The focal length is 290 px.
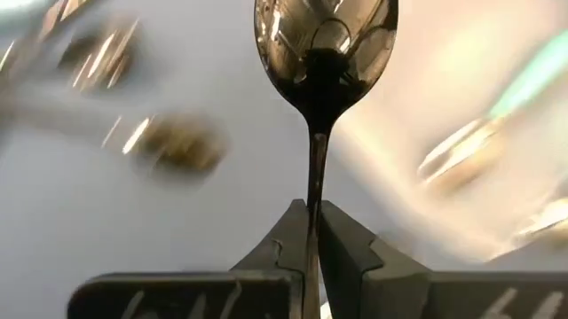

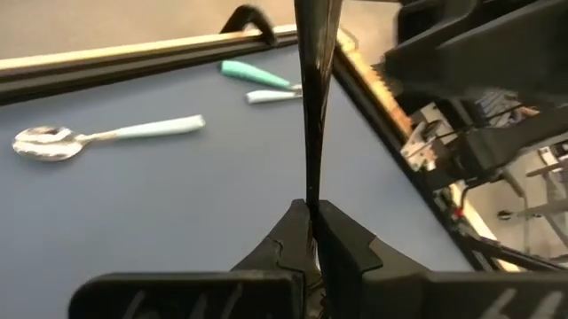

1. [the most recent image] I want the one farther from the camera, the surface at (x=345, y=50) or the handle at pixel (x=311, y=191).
surface at (x=345, y=50)
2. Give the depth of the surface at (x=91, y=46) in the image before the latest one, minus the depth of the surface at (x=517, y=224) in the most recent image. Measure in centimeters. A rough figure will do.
-309
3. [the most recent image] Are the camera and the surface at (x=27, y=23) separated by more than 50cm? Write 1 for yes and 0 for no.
1
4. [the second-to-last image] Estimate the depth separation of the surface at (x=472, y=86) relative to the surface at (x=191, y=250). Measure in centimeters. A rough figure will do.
3
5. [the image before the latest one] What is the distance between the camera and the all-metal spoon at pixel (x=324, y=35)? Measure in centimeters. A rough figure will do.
8
